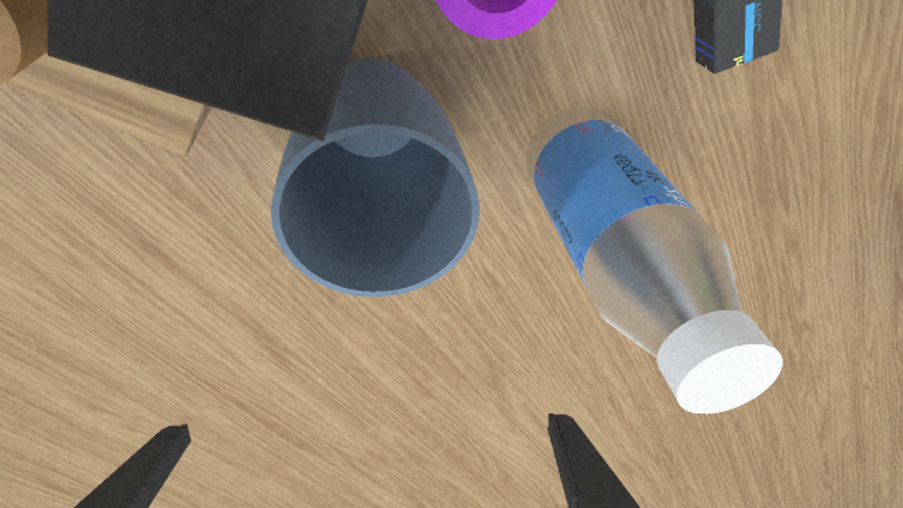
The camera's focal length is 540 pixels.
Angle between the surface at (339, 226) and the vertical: 4 degrees
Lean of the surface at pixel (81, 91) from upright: 90 degrees
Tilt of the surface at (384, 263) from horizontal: 89 degrees
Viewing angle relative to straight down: 39 degrees
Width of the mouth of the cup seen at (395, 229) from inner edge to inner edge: 58 millimetres
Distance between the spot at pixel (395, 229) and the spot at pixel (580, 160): 78 millimetres
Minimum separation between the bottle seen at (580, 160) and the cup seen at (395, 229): 43 millimetres
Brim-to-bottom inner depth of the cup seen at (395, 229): 81 millimetres
